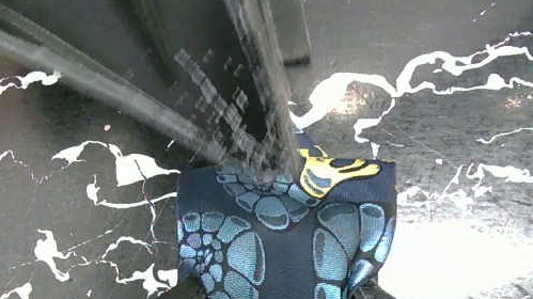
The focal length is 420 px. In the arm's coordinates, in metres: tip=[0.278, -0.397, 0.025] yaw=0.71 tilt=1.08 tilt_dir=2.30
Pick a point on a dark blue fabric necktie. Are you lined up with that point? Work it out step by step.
Dark blue fabric necktie: at (281, 251)
Spot straight below the gripper: (287, 267)
Offset right in the image ~ 0.000 m
Offset up in the image ~ 0.001 m
Image right, in the arm's axes = (cos(yaw), sin(yaw)) = (cos(0.71), sin(0.71)) = (0.758, 0.652)
Image up, in the arm's axes = (-sin(yaw), cos(yaw)) = (-0.652, 0.758)
Move = offset right * image right + offset up * image up = 0.000 * (0.758, 0.652) + 0.001 * (-0.652, 0.758) = (-0.001, 0.001) m
Goal = tip + move = (0.278, -0.397) + (-0.001, 0.001) = (0.277, -0.396) m
Length of the move = sqrt((-0.001)**2 + 0.001**2) = 0.001 m
Lined up (within 0.02 m)? 0.001 < 0.02, so yes
